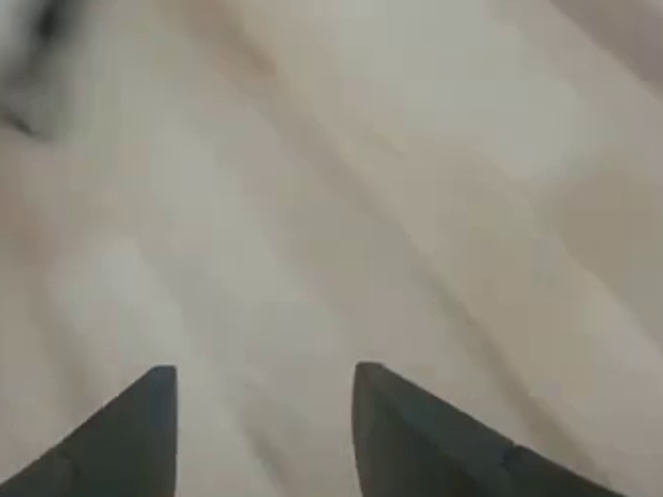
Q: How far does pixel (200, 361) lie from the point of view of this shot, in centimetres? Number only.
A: 24.3
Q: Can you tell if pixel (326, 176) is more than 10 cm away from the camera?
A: yes
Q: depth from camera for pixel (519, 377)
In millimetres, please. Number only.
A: 241
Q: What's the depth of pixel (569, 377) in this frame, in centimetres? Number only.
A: 24.1
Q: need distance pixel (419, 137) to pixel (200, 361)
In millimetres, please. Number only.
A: 128
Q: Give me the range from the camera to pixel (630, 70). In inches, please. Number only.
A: 11.2
